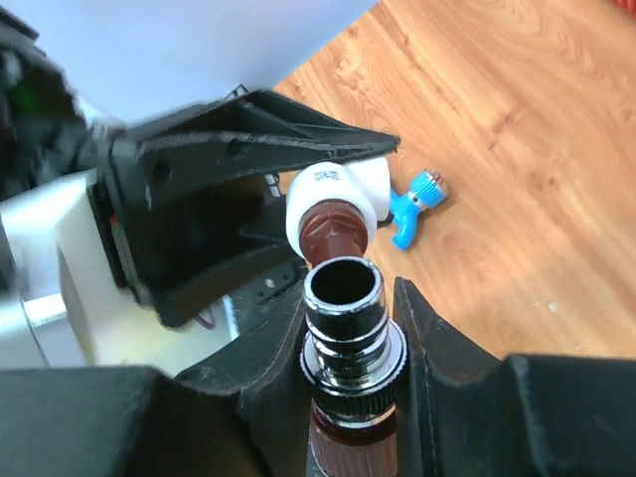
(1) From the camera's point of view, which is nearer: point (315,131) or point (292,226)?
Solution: Point (292,226)
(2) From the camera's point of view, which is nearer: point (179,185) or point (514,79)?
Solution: Point (179,185)
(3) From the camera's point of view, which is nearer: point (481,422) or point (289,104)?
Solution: Point (481,422)
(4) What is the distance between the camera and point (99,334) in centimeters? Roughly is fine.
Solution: About 16cm
